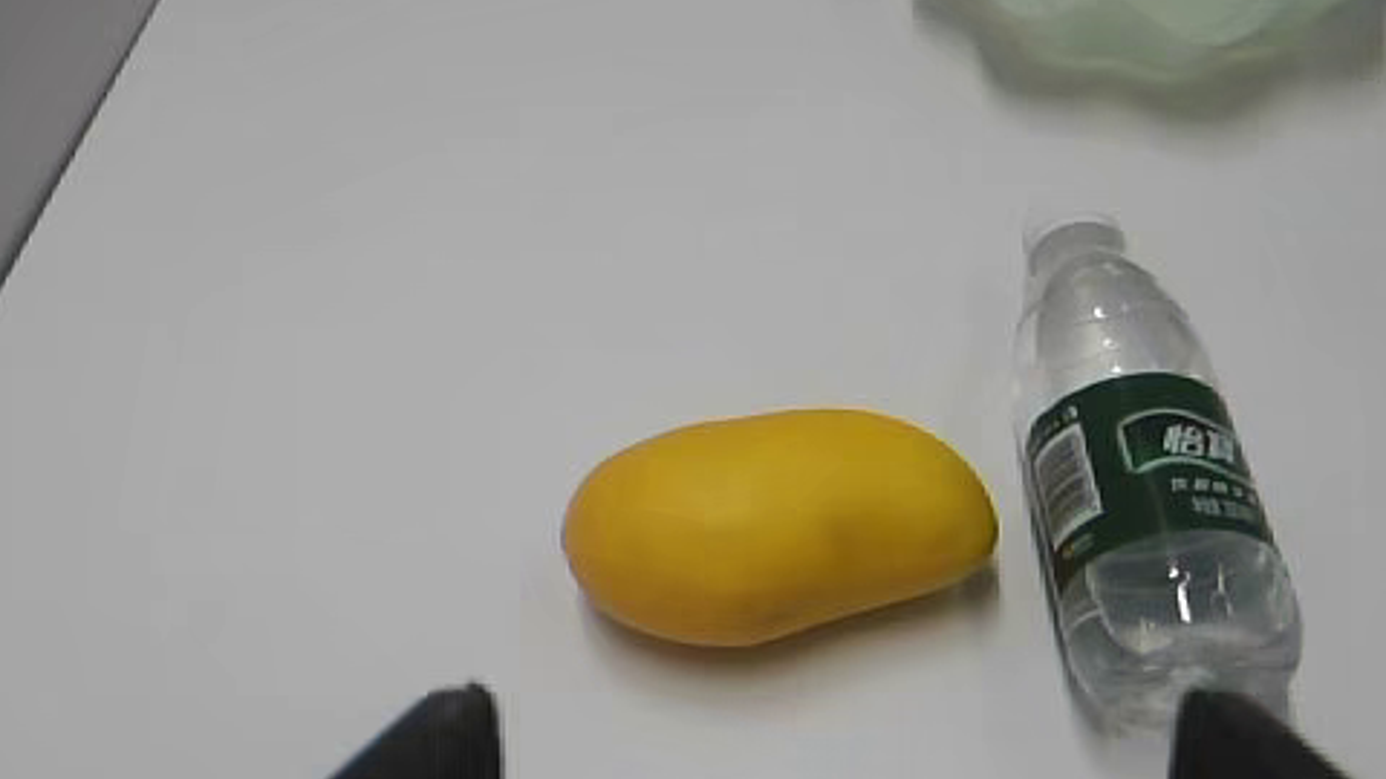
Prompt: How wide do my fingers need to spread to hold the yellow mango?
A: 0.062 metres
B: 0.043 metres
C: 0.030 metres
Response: A

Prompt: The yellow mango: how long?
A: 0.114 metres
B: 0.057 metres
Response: A

